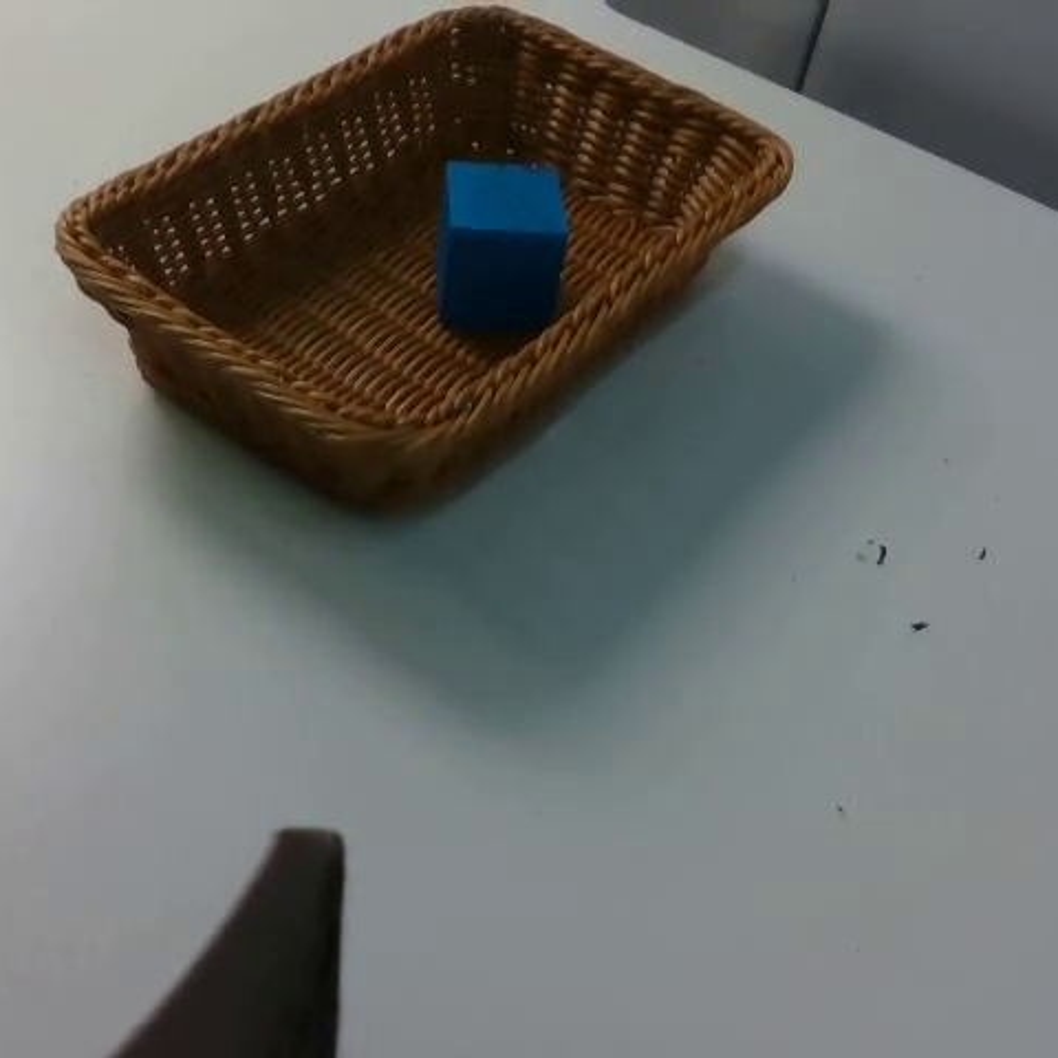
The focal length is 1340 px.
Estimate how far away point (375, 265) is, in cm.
61.6
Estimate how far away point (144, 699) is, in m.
0.46
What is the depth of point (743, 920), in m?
0.42
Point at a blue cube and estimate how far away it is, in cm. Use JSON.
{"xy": [501, 221], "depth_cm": 55.4}
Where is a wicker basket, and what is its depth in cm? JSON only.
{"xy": [261, 258], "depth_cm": 60.5}
